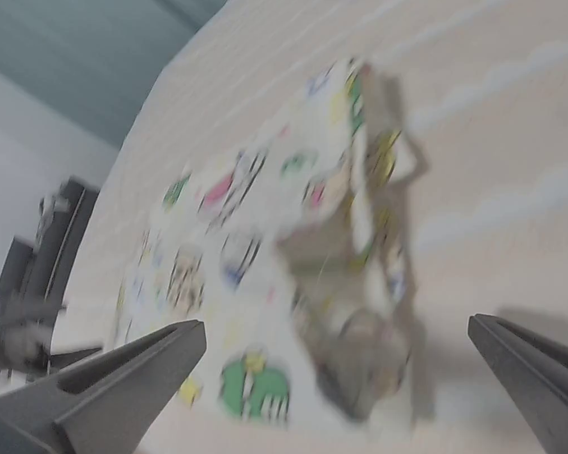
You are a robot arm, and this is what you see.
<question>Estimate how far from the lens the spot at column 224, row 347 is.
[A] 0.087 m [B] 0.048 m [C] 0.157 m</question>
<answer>C</answer>
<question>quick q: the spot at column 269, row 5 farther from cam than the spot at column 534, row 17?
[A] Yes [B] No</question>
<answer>A</answer>
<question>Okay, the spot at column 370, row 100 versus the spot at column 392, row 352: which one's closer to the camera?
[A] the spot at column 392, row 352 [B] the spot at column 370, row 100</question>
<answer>A</answer>
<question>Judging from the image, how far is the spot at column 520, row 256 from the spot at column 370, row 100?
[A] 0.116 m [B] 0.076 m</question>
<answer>A</answer>
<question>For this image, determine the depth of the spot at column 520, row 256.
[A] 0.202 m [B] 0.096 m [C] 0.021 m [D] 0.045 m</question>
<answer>B</answer>
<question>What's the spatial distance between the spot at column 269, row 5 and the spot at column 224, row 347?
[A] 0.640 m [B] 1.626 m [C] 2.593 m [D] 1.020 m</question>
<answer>A</answer>
